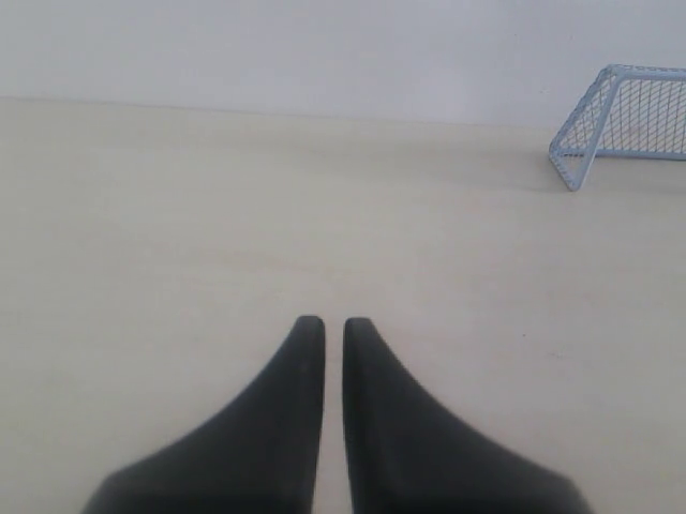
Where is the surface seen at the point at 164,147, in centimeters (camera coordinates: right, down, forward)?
(-19.9, -9.7, 59.9)

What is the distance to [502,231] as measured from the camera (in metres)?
0.472

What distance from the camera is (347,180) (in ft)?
1.792

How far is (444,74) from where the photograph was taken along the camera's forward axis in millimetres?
644

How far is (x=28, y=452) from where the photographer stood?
0.960 feet

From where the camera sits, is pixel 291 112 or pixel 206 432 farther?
pixel 291 112

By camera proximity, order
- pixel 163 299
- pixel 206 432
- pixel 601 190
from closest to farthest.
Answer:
pixel 206 432 → pixel 163 299 → pixel 601 190

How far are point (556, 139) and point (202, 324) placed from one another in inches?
16.56

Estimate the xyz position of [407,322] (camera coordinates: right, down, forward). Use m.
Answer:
(0.048, 0.065, 0.379)

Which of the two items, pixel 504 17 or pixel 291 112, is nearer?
pixel 504 17

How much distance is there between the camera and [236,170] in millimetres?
559

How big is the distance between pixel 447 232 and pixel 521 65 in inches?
11.16

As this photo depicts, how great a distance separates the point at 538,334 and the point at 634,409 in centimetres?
7.2

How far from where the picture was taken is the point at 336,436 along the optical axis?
30.8 centimetres

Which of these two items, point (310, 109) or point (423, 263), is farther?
point (310, 109)

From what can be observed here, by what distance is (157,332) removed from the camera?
1.201 ft

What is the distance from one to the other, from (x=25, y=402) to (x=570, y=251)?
41.3 centimetres

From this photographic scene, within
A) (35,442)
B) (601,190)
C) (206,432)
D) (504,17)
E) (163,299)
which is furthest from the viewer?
(504,17)

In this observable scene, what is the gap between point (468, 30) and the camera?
2.006 feet

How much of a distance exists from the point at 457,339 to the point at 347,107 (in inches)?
15.59

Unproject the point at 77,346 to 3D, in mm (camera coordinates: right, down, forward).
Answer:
(-175, 75, 355)

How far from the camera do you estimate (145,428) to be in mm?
304

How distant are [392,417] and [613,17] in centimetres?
65.3
